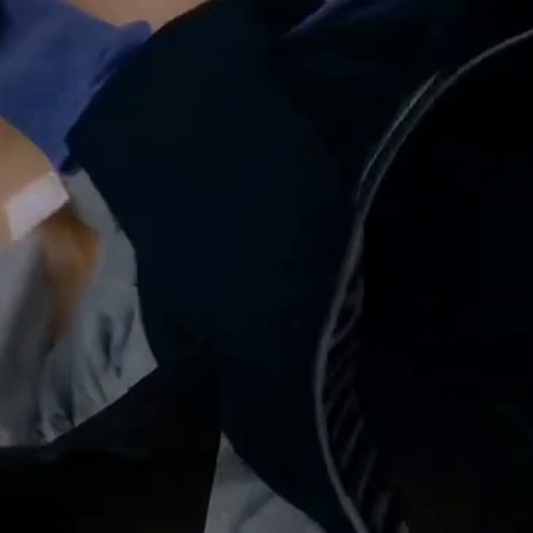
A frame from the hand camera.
Lining my fingers up with the small white tag at (42, 197) takes a sideways move of 12 centimeters left.
The forward distance from the fingertips along the approach axis to the small white tag at (42, 197) is 16 centimeters.
